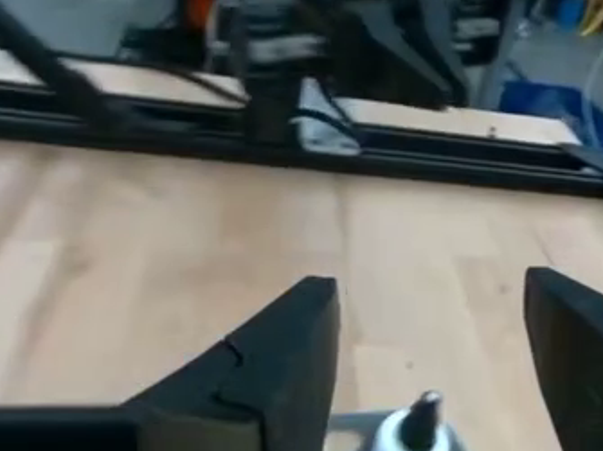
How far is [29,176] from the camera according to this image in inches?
19.31

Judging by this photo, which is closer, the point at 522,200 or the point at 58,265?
the point at 58,265

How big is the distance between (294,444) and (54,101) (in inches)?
21.15

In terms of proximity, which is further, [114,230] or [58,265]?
[114,230]

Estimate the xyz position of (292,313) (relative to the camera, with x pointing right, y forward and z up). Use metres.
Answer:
(-0.001, 0.087, -0.013)

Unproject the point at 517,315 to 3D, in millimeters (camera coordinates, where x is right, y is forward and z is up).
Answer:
(163, 426, -68)

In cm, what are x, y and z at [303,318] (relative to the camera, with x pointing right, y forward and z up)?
(0.1, 8.4, -1.3)

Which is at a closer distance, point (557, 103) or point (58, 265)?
point (58, 265)

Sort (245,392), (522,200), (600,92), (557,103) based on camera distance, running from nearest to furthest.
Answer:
(245,392) → (522,200) → (557,103) → (600,92)

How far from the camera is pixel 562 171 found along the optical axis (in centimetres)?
58.3

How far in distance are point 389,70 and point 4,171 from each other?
337 millimetres

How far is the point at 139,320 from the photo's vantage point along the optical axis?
386mm

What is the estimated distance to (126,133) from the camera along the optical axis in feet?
1.730

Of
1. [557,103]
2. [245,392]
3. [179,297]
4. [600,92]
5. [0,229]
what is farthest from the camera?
[600,92]

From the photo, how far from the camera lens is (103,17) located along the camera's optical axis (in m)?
2.738

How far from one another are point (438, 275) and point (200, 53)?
7.256 feet

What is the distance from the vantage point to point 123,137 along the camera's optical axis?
0.529m

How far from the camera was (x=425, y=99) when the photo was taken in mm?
299

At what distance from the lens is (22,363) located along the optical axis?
0.353 m

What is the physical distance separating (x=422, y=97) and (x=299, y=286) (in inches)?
8.86

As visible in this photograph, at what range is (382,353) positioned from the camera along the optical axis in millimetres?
386

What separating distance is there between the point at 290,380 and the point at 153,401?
0.016 meters

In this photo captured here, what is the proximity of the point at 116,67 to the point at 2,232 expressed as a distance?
28.8cm
